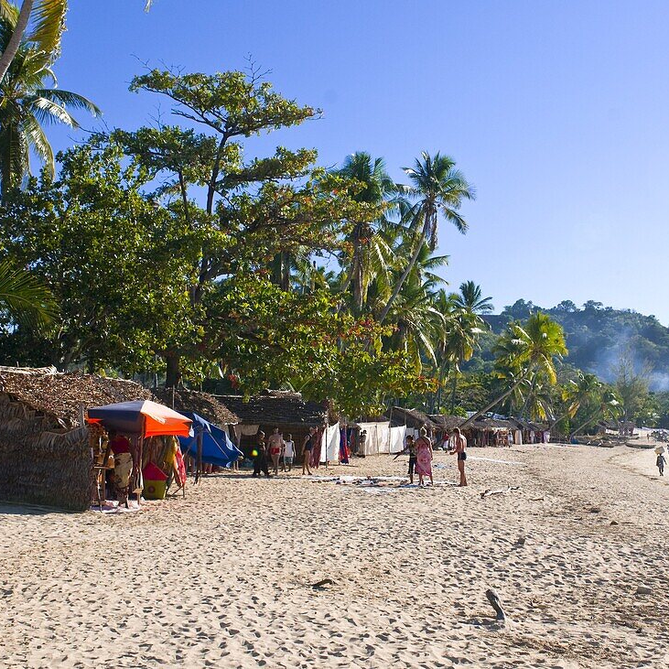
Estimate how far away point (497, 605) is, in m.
7.441
